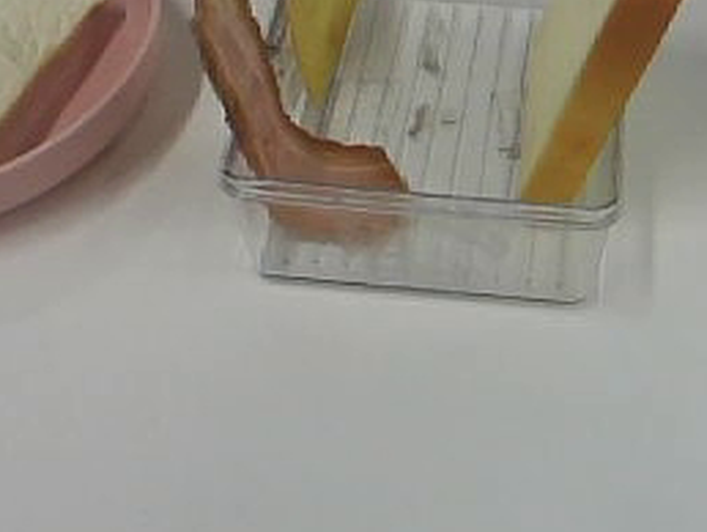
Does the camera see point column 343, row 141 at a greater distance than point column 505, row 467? yes
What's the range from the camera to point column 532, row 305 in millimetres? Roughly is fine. 466mm
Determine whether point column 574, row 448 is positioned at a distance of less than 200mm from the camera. no
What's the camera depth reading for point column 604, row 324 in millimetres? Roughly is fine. 458mm
